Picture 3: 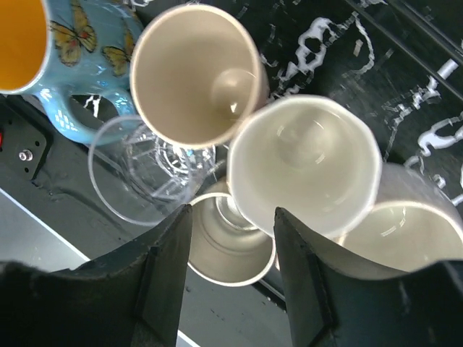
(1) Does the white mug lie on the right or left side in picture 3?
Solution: right
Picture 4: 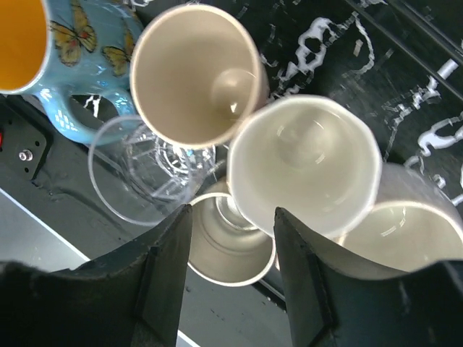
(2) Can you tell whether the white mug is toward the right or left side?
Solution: right
